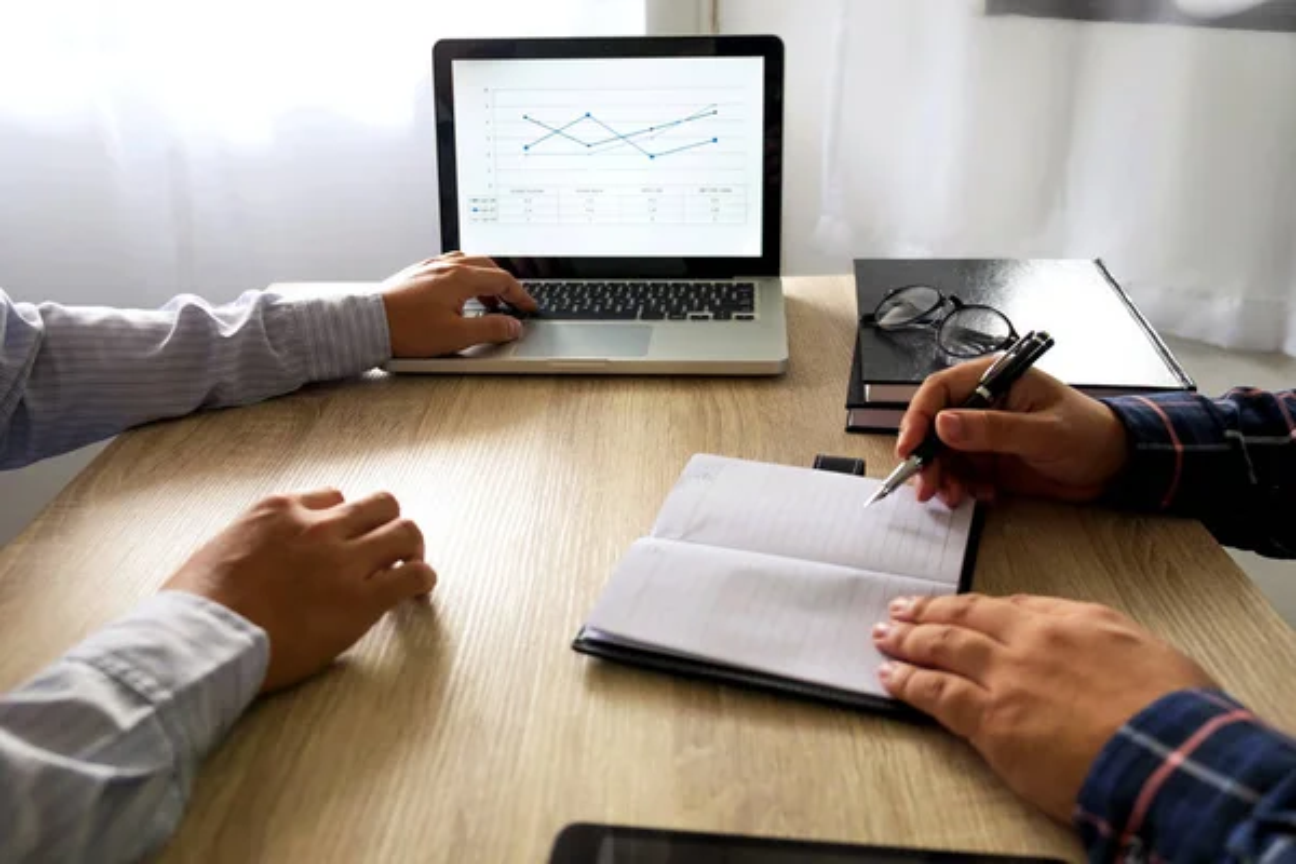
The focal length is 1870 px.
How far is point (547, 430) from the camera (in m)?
1.313
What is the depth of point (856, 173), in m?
1.916
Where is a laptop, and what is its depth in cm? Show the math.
Position in the image: (618, 197)
Opposite edges: (441, 42), (787, 361)
Apparent size = sqrt((787 - 441)^2 + (361 - 42)^2) = 471 px
True size ≈ 38.8 cm
Depth = focal length * true size / apparent size = 1870 * 38.8 / 471 = 154.0 cm
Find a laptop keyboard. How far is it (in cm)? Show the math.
Position in the image: (644, 301)
Opposite edges: (528, 290), (754, 303)
Apparent size = sqrt((754 - 528)^2 + (303 - 290)^2) = 226 px
True size ≈ 18.4 cm
Depth = focal length * true size / apparent size = 1870 * 18.4 / 226 = 152.2 cm
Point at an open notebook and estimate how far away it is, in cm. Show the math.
Position in the image: (776, 577)
Opposite edges: (595, 608), (975, 547)
Apparent size = sqrt((975 - 595)^2 + (608 - 547)^2) = 385 px
True size ≈ 22.5 cm
Depth = focal length * true size / apparent size = 1870 * 22.5 / 385 = 109.3 cm
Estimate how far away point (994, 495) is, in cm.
120.1
